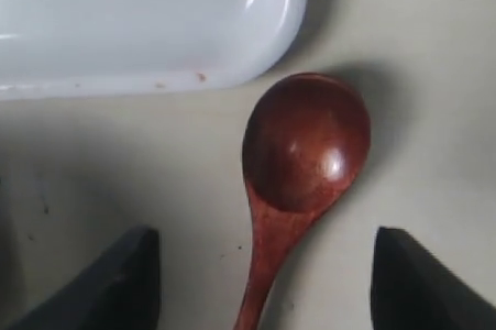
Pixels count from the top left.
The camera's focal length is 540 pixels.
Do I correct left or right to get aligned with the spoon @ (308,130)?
right
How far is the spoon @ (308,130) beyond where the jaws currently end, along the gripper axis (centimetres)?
5
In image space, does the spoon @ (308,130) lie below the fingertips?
no
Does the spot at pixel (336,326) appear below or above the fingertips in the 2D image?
below
